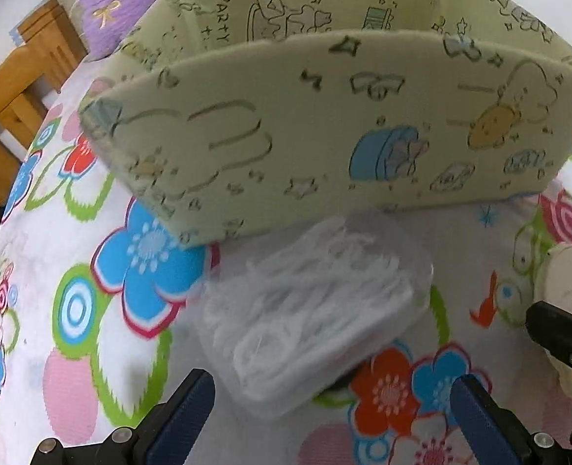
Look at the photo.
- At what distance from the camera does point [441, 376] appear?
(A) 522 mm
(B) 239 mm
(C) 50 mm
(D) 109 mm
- D
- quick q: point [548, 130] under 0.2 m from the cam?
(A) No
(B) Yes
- B
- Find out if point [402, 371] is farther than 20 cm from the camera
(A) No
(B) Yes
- A
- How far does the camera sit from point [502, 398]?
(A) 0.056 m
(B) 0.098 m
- B
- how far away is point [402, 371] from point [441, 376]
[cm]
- 1.9 cm
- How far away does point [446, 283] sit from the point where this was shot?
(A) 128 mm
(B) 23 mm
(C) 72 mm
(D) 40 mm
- A
